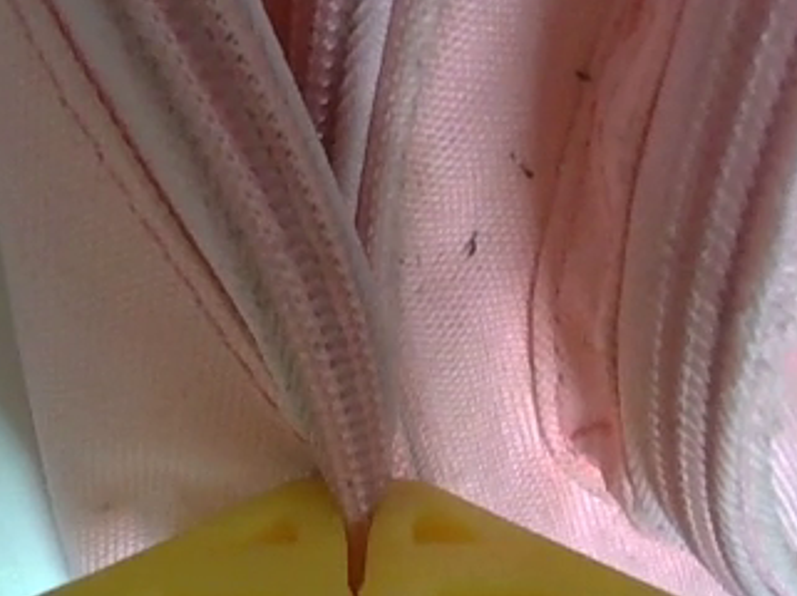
I'm the arm. In my wrist camera, how far is the pink backpack located at 547,65 above or below where I'm pointing? Answer in m. Just the number. Count up as positive.
0.037

What is the forward (approach-axis) distance from the jaw tips to the pink backpack located at 547,65? Answer in m. Just the number.
0.025

Which way should I jog the tool to line it up with the pink backpack located at 547,65, left or right?
right

